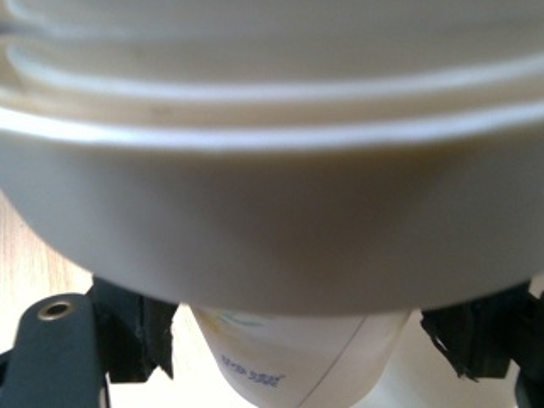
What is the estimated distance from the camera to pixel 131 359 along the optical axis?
70 mm

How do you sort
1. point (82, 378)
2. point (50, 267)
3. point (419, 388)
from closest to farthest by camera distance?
point (82, 378)
point (419, 388)
point (50, 267)

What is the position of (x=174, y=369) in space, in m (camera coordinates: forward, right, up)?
(0.198, -0.053, -0.090)

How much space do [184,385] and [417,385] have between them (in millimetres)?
120

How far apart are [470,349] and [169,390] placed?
0.164 m

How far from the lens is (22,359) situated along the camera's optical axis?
5.4cm

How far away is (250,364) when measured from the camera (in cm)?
7.7

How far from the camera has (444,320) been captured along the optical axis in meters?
0.081

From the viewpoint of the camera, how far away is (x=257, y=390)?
3.41 inches

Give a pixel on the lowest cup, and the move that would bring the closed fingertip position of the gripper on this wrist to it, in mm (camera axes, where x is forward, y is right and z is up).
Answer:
(286, 374), offset (-35, -3, -27)

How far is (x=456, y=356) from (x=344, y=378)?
0.024 metres

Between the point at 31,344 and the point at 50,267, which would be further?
the point at 50,267

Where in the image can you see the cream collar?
(269, 221)

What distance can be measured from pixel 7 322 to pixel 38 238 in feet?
0.242

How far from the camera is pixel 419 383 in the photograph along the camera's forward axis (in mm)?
190

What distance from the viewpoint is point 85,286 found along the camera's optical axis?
0.801 ft

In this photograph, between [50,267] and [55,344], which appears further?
[50,267]

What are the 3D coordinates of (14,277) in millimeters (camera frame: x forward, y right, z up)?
(251, -180, -52)

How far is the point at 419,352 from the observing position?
0.204 m
